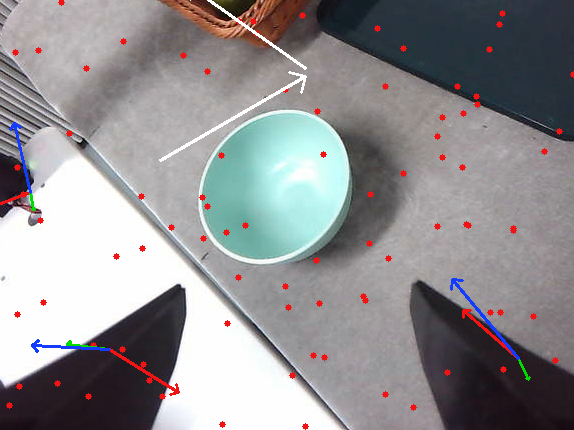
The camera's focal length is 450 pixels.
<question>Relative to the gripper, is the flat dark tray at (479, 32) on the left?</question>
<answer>nope</answer>
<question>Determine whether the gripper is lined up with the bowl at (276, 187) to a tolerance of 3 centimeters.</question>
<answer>nope</answer>
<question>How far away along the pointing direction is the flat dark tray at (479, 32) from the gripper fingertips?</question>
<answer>about 27.8 centimeters</answer>
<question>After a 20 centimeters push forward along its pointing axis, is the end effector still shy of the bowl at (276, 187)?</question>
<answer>yep</answer>
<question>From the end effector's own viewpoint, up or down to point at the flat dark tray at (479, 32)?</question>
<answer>up</answer>
